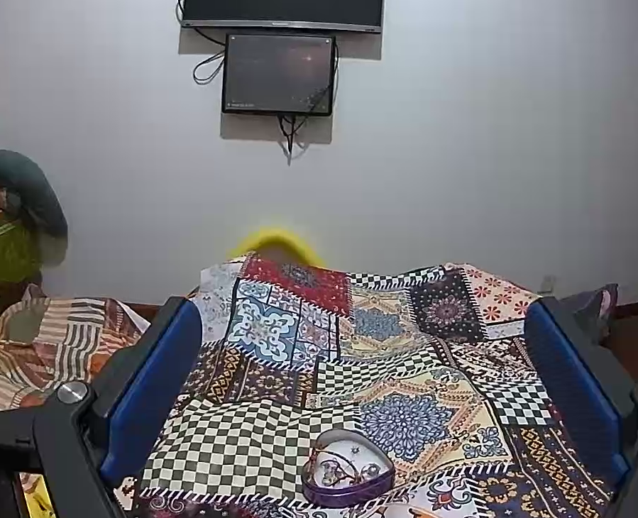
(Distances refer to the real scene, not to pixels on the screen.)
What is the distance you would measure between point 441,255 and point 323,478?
56.07 inches

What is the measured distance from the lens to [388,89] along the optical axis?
151.9 cm

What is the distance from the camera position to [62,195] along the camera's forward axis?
1.57 m

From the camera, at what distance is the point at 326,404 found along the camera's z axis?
63.2 cm

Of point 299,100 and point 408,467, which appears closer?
point 408,467

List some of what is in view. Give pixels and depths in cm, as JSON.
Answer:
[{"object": "small purple heart-shaped jewelry box", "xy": [348, 468], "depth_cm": 45.7}]

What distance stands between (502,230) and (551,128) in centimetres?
49.2

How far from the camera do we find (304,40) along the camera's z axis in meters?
1.38

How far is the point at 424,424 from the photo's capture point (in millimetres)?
530

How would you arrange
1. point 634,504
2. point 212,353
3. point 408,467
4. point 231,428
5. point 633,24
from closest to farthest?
point 634,504, point 408,467, point 231,428, point 212,353, point 633,24

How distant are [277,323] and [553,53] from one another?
5.199 feet

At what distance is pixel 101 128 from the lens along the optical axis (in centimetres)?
150.4

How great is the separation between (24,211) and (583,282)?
2.49 meters

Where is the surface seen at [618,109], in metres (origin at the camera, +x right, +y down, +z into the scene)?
(1.381, -0.643, 1.580)

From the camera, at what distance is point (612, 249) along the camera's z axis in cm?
181.3

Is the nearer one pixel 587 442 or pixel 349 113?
pixel 587 442

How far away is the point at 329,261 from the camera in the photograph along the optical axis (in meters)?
1.73

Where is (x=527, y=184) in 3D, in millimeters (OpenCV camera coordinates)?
(876, -293, 1670)
